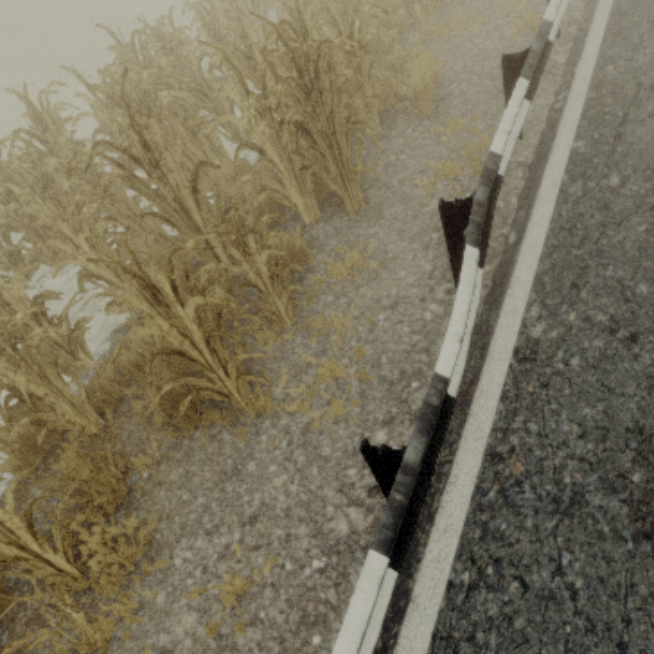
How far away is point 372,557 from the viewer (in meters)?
2.65

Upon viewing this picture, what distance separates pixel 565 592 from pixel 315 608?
4.63ft

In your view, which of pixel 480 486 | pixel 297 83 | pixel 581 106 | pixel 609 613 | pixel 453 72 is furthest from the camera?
pixel 453 72

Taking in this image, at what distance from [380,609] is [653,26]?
21.1 ft

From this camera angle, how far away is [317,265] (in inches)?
215

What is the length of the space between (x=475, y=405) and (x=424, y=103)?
3.92 meters

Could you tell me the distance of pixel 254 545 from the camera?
12.9 feet

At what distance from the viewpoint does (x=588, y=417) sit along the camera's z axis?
3560mm

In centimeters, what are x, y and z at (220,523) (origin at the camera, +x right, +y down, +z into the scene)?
(-74, 134, 409)

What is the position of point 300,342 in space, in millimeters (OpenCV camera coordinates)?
(-221, 114, 4904)

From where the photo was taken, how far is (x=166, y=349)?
152 inches

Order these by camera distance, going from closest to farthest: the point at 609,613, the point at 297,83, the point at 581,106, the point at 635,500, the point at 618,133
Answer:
the point at 609,613, the point at 635,500, the point at 297,83, the point at 618,133, the point at 581,106

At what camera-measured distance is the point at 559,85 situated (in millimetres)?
5988

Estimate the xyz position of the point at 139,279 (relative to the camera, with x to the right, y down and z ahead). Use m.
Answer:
(-1.15, -0.30, 3.51)

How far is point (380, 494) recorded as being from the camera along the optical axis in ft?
12.6

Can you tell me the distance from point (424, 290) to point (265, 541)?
7.61 ft

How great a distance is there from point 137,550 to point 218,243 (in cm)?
271

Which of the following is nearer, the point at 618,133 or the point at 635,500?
the point at 635,500

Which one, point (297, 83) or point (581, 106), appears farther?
point (581, 106)

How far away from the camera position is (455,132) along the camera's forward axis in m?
6.12

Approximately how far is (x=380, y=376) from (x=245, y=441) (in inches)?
44.8

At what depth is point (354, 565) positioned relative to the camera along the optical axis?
3.62 metres

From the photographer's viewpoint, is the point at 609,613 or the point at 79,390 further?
the point at 79,390
